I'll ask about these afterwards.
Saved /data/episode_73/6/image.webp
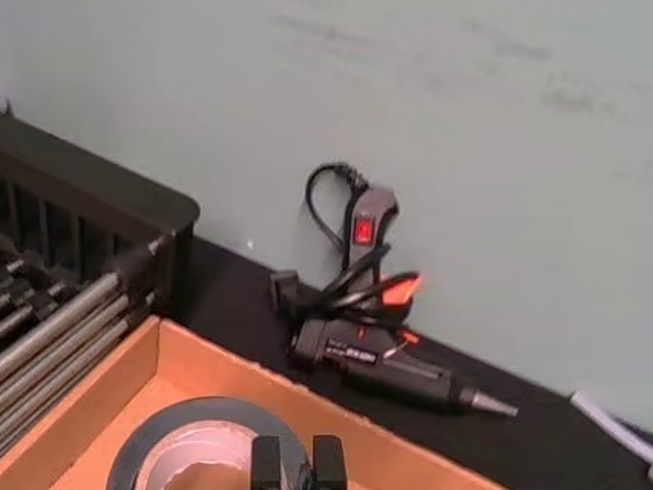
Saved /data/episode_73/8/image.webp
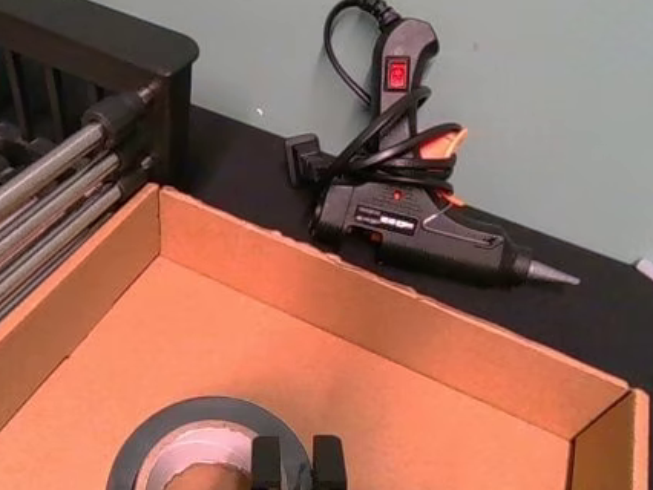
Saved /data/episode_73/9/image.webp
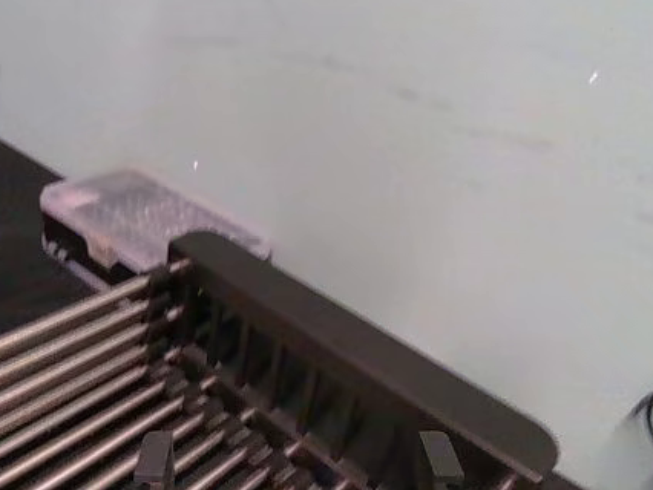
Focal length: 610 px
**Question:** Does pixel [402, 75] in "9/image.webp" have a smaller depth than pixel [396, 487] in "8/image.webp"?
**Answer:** nope

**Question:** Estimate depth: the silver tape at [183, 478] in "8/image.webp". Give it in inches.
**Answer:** 7.7

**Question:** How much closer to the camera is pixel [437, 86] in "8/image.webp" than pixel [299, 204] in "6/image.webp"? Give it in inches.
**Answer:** 2.7

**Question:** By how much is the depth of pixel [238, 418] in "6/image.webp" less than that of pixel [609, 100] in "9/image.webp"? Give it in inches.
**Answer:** 3.6

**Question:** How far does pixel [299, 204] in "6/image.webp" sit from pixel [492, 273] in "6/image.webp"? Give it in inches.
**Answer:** 4.7

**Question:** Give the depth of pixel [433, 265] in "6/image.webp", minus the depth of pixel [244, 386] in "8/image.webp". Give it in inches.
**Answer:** 5.0

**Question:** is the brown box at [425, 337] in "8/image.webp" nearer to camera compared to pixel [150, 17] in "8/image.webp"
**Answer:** yep

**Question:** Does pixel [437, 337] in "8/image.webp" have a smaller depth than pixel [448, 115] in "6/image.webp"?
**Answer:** yep

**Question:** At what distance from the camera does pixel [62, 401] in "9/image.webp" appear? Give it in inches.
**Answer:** 11.9

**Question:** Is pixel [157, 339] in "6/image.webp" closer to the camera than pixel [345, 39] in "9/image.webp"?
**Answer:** yep

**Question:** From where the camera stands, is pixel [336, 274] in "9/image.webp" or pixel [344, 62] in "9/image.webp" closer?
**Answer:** pixel [344, 62] in "9/image.webp"

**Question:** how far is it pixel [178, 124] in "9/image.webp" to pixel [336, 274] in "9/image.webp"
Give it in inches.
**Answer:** 6.7

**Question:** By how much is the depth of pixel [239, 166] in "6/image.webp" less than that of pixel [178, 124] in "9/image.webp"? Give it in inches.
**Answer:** 3.1

